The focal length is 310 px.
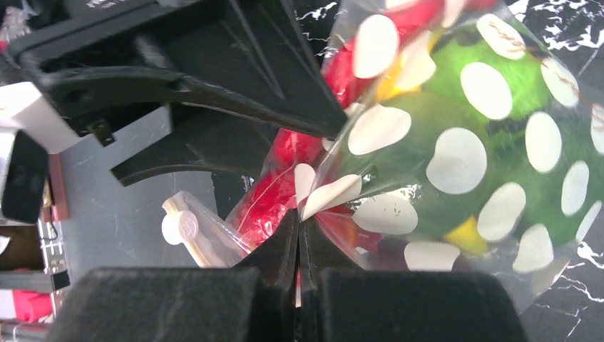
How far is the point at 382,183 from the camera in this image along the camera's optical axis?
0.430 feet

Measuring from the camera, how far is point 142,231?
46.4 cm

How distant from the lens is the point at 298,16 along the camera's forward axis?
0.328 m

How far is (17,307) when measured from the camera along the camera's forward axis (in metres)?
0.613

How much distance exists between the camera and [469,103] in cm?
13.8

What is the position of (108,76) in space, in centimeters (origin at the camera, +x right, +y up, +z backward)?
(-6.4, 3.1, -10.2)

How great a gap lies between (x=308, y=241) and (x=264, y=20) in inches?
4.04

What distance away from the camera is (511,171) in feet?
0.458

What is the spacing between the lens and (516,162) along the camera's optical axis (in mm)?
140

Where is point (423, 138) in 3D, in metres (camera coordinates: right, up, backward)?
(0.052, 0.014, -0.133)

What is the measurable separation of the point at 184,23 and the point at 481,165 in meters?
0.136

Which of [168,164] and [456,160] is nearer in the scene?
[456,160]

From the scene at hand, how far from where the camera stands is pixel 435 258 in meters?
0.137

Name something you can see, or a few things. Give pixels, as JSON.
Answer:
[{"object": "slider", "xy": [181, 228]}]

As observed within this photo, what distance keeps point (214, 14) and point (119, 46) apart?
0.040m

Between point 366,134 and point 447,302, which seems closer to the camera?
point 447,302

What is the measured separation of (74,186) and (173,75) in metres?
0.558

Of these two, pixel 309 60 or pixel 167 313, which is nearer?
pixel 167 313
